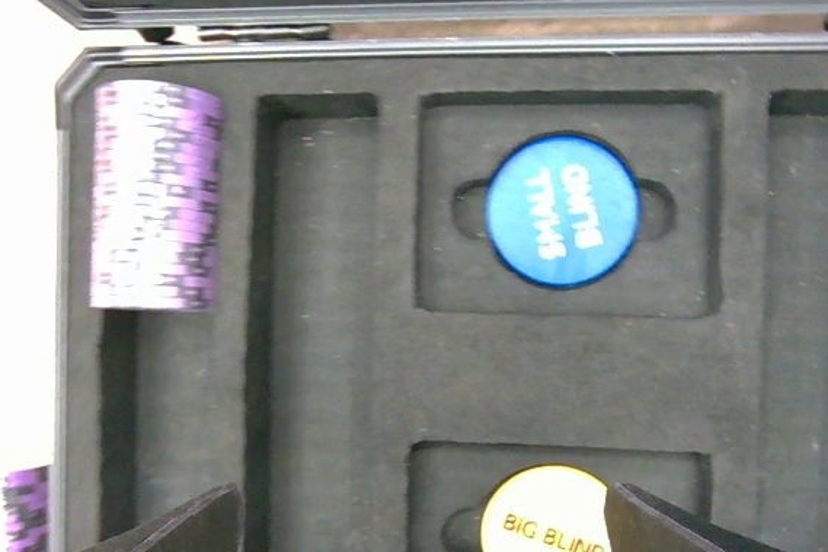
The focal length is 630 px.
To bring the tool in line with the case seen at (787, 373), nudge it right.
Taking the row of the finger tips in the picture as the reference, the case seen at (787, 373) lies above it.
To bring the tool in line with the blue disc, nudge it right.
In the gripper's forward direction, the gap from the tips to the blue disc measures 100mm.
